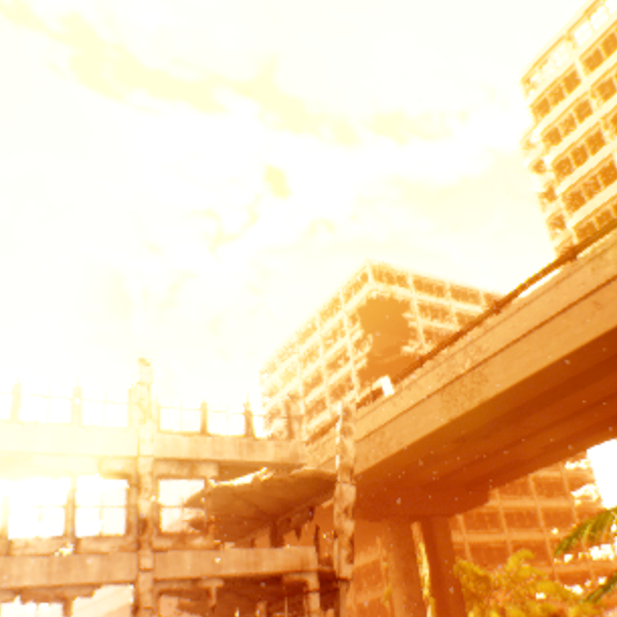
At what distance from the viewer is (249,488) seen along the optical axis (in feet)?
71.9

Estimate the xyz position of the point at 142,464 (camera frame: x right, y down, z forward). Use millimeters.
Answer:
(-4377, 4271, 17639)

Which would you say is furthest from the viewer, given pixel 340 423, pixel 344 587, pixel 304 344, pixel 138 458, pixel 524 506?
pixel 304 344

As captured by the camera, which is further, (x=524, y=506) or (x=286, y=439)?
(x=524, y=506)

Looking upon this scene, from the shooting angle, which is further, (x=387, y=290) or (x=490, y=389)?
(x=387, y=290)

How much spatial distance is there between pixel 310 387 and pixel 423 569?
3321 cm

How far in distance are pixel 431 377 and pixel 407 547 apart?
40.8ft

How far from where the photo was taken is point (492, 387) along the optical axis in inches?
1012

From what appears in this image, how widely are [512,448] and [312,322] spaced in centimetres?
4103

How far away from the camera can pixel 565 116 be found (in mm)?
47835

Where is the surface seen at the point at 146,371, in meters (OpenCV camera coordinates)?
(-4.57, 1.90, 19.09)

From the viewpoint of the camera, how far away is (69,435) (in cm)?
1721

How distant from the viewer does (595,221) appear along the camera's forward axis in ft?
143

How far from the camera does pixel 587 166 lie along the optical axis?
4482cm

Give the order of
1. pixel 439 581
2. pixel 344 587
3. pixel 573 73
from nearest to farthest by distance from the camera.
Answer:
pixel 344 587, pixel 439 581, pixel 573 73

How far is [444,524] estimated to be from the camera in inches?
1476

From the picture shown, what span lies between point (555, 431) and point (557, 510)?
111 ft

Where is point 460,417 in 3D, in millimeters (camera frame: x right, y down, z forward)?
(6686, 4838, 27385)

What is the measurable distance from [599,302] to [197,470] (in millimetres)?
14487

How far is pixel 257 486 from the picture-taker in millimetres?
21745

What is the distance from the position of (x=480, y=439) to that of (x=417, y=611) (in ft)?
35.3

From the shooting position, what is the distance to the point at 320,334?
69337 millimetres

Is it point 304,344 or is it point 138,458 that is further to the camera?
point 304,344
